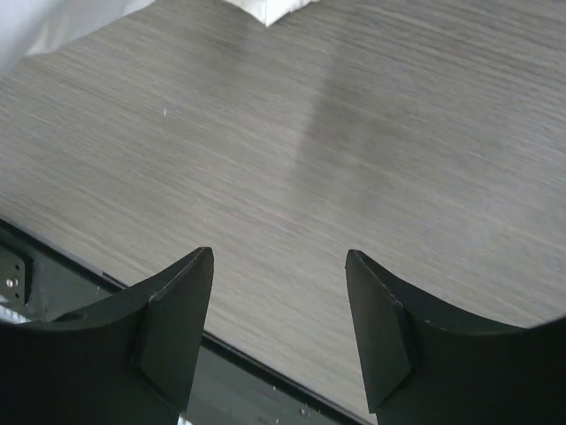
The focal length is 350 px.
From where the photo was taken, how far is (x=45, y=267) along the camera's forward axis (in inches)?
14.15

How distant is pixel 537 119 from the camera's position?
184 millimetres

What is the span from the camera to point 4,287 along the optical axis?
0.38 meters

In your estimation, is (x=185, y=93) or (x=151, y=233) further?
(x=151, y=233)

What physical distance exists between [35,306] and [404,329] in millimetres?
442

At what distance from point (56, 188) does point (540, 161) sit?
14.84 inches

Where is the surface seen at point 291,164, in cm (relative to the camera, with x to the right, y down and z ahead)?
(0.5, -3.3, 23.8)

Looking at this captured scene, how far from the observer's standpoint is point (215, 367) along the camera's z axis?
12.91 inches

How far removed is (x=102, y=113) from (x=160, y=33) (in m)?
0.08

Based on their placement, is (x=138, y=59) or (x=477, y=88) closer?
(x=477, y=88)

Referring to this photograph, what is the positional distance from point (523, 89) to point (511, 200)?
6.1cm

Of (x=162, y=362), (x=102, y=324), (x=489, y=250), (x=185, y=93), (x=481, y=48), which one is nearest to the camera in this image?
(x=102, y=324)

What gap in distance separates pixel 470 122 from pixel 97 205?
0.982ft

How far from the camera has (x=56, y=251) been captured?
0.35 metres

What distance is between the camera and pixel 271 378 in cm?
31.3

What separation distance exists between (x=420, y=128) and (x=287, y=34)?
0.10m

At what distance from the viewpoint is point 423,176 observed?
0.21m

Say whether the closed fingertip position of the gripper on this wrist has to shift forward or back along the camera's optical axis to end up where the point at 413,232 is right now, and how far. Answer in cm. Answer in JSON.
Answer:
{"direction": "forward", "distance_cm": 7.7}

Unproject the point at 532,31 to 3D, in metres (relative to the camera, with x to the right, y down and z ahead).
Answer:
(0.125, -0.091, 0.173)

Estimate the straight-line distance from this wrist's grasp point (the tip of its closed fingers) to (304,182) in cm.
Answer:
9.9

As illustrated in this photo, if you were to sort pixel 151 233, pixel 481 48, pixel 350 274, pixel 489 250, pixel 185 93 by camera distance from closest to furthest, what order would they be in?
pixel 350 274, pixel 481 48, pixel 489 250, pixel 185 93, pixel 151 233

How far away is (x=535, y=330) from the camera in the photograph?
4.2 cm

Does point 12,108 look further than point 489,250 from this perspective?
Yes

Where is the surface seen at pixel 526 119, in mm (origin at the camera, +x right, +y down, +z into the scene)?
(131, -50, 186)

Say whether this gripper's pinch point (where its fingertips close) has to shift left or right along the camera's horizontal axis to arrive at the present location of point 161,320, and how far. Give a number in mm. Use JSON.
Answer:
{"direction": "left", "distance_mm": 28}

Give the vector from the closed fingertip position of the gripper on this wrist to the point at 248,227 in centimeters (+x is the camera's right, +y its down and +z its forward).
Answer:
(-2.5, -0.6, 11.6)

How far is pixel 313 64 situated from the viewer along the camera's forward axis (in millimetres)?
212
